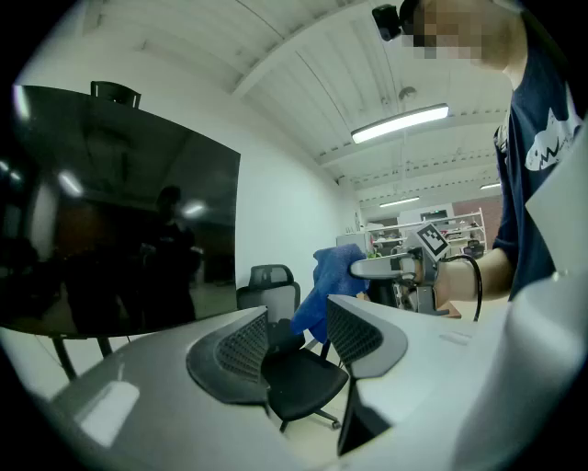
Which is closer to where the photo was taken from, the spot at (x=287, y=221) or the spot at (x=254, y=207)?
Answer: The spot at (x=254, y=207) is closest.
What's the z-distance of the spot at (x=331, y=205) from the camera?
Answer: Maybe 242cm.
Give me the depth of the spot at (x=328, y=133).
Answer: I'd say 177cm.
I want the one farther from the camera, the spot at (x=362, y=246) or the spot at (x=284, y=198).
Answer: The spot at (x=362, y=246) lies farther out.
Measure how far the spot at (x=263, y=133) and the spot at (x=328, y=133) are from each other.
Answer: I'd say 105cm.
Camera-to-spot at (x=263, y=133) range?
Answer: Roughly 129cm from the viewpoint.
